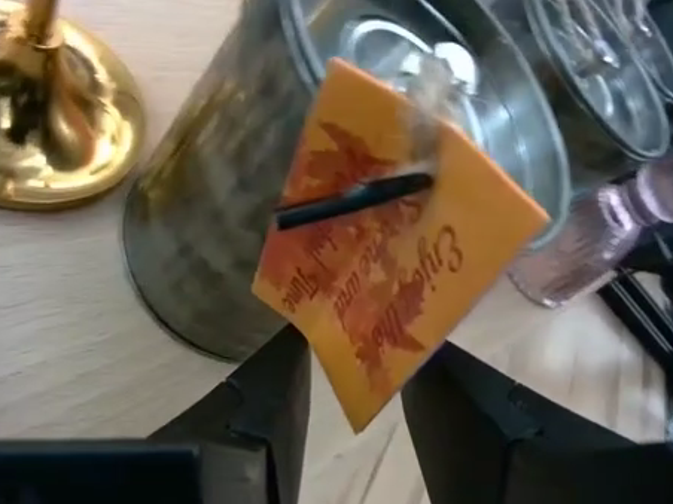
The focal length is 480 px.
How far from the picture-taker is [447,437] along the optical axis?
78mm

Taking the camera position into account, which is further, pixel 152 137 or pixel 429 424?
pixel 152 137

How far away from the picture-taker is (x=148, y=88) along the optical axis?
329 millimetres

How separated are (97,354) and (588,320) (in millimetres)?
566

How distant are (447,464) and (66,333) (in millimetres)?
229

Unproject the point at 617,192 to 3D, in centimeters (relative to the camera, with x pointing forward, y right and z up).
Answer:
(23.5, 13.3, 2.8)

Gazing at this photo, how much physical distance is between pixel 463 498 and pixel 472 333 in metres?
0.398

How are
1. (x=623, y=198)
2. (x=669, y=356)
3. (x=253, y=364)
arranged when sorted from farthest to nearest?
1. (x=669, y=356)
2. (x=623, y=198)
3. (x=253, y=364)

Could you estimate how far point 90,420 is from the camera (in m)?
0.235

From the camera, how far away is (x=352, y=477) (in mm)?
317

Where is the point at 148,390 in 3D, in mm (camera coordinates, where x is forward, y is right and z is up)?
(257, -103, -76)

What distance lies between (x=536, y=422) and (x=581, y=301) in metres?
0.617

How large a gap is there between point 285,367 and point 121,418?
20.6 cm

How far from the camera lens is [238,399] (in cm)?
6.7

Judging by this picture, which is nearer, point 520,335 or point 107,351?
point 107,351

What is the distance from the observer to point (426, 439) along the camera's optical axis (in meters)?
0.088

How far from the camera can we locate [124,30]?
334 mm

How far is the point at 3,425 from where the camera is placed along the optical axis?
0.697ft

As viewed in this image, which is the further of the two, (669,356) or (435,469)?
(669,356)

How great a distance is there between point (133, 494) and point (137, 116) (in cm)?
30.7

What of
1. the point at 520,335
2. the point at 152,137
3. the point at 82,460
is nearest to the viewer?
the point at 82,460

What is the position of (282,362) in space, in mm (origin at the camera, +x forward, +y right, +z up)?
(82, -9, -19)

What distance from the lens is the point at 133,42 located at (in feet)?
1.098
